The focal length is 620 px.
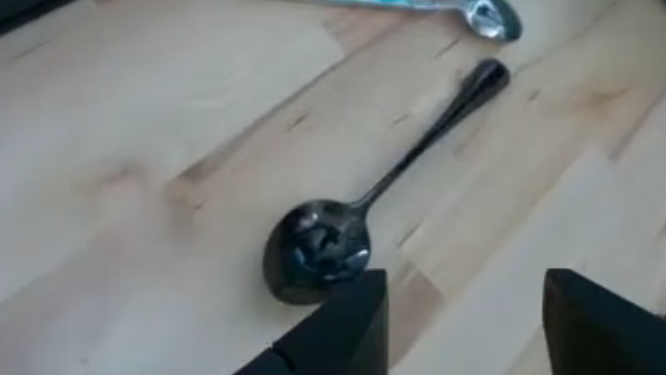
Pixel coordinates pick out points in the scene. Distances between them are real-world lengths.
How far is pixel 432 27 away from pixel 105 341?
0.789 ft

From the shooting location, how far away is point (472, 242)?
320 mm

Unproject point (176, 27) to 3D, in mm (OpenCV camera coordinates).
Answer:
(-76, -79, 315)

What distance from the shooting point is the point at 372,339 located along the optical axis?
0.08 metres

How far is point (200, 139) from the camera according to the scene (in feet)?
0.98

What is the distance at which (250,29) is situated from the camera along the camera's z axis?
0.33 metres

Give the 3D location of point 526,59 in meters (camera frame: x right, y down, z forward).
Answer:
(0.122, -0.080, 0.376)

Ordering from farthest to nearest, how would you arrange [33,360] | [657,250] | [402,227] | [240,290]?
1. [657,250]
2. [402,227]
3. [240,290]
4. [33,360]

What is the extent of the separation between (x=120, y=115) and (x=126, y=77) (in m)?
0.02

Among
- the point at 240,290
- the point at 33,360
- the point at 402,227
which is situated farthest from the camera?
the point at 402,227

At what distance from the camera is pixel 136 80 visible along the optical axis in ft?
0.98

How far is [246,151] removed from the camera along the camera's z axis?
303 millimetres

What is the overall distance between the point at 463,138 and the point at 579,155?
80 millimetres

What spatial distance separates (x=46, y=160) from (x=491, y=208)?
215 mm

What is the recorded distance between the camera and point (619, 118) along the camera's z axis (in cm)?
38.3

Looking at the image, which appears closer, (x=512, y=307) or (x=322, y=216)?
(x=322, y=216)

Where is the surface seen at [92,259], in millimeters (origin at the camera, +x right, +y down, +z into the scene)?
(-98, 30, 267)

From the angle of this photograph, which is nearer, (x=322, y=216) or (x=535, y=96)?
(x=322, y=216)

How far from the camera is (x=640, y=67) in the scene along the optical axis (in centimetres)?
40.5

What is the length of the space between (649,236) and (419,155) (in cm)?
15.7

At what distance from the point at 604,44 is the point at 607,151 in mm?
83

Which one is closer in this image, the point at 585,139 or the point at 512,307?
the point at 512,307

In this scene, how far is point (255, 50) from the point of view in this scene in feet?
1.06
